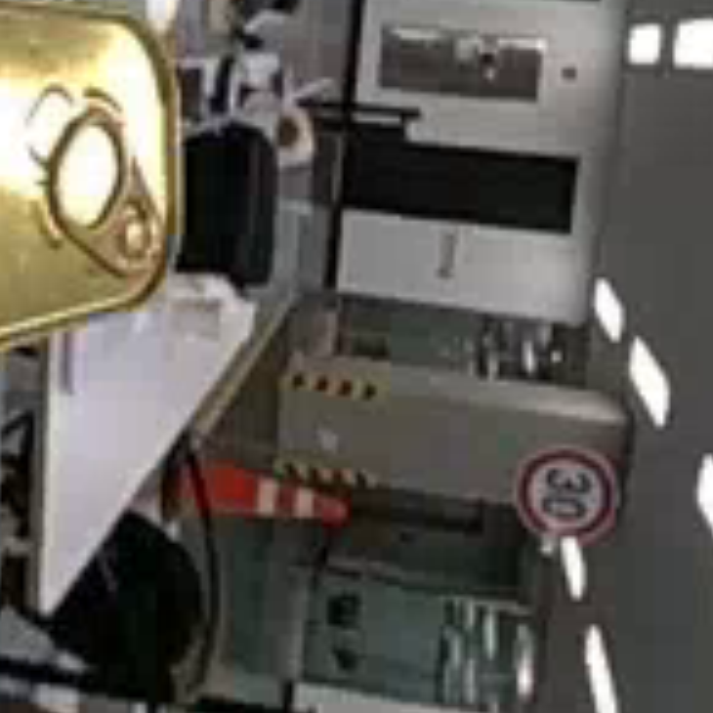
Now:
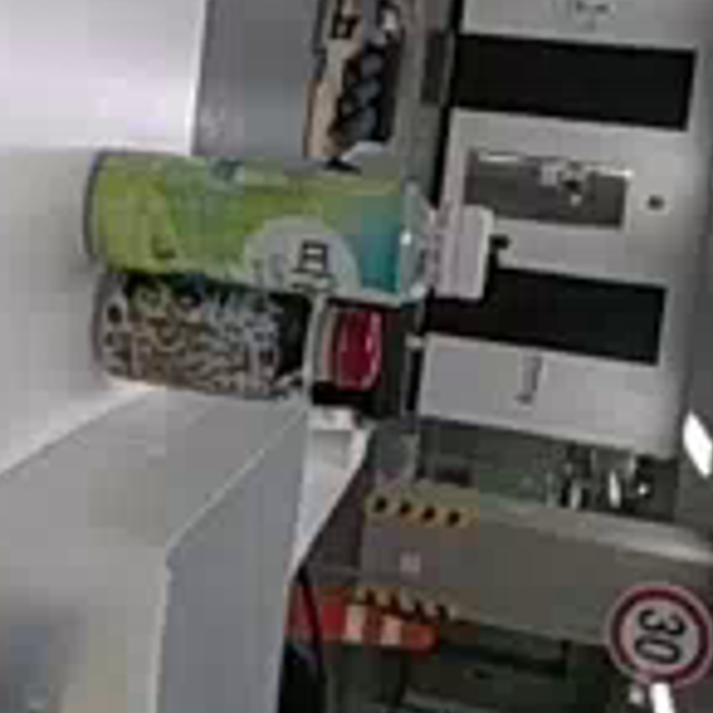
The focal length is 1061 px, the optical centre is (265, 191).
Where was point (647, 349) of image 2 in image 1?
[560, 220]
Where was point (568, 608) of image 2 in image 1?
[481, 470]
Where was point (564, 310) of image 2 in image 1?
[479, 184]
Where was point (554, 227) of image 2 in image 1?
[470, 101]
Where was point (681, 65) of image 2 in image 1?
out of view
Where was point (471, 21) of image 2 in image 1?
out of view
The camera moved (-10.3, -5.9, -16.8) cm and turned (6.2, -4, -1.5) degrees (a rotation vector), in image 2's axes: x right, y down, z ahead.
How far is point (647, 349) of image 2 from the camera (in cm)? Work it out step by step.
Match in image 1: (560, 220)
Lens distortion: small
Corrected for the turn = (560, 220) rotated by (-6.2, 4, 1.5) degrees = (642, 347)
Shift in x = 642 - 647 = -5 px, too small to triangulate
Depth by eye ≈ 830.7 cm
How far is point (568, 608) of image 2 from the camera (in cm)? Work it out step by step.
Match in image 1: (481, 470)
Lens distortion: small
Corrected for the turn = (481, 470) rotated by (-6.2, 4, 1.5) degrees = (559, 610)
Shift in x = 559 - 568 = -9 px, too small to triangulate
Depth by eye ≈ 669.3 cm
